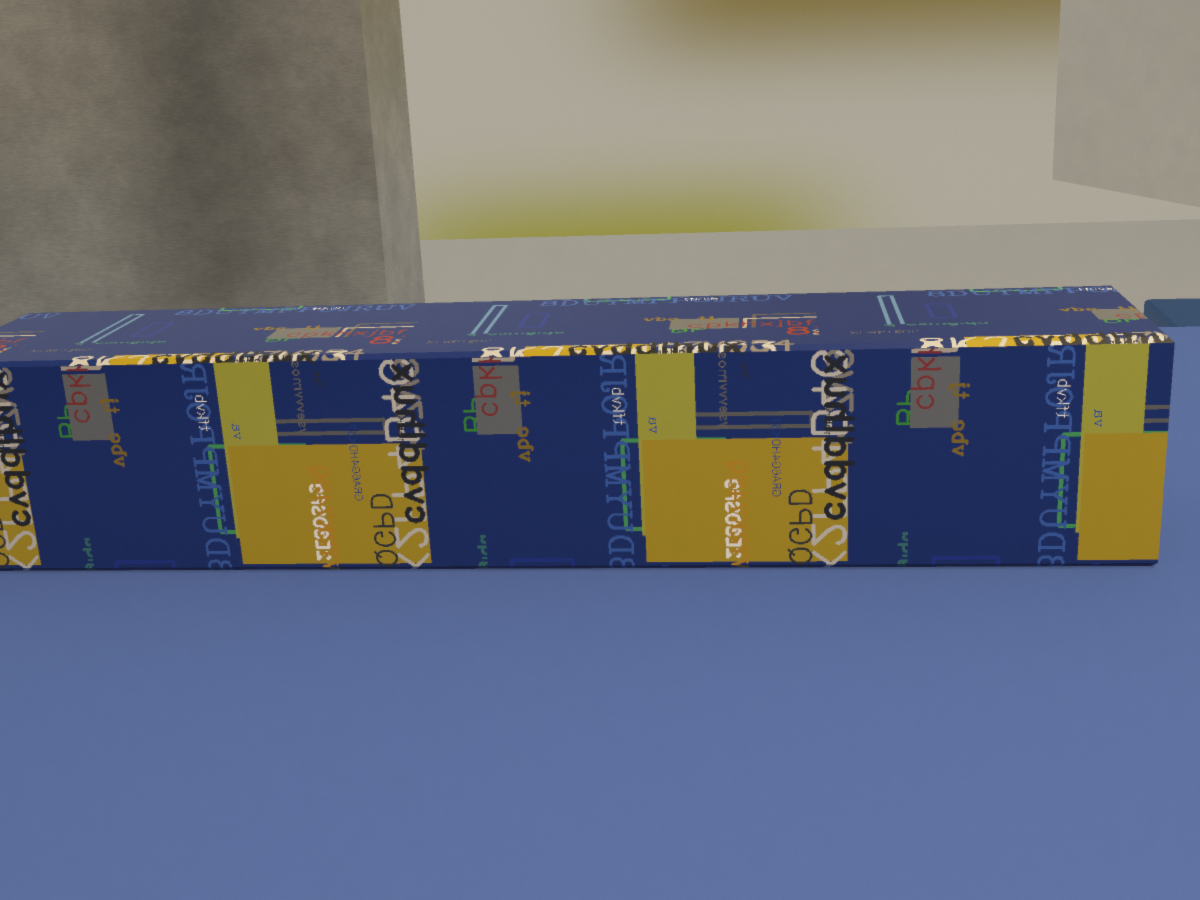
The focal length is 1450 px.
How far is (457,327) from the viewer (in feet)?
0.803

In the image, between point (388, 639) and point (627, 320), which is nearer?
point (388, 639)

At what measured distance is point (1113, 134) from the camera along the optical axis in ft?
15.401

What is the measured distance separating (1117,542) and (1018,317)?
1.52 inches

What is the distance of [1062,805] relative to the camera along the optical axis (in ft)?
0.541

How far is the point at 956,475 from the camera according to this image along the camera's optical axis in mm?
226

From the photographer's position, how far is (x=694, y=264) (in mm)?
3879

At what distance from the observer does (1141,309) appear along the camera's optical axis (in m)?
3.146

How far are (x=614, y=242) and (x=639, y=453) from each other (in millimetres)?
4078

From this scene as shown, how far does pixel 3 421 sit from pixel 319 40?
5.785ft

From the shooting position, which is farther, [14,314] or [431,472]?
[14,314]

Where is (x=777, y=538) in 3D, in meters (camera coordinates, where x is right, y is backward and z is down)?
(0.028, -0.232, 0.014)

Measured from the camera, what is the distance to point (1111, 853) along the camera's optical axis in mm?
156

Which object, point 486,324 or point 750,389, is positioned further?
point 486,324

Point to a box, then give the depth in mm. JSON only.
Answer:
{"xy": [589, 433], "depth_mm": 230}

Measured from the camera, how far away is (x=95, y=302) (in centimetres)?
205.3

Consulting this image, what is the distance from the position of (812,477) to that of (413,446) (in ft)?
0.209

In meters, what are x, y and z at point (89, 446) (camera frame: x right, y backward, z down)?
(-0.084, -0.239, -0.001)
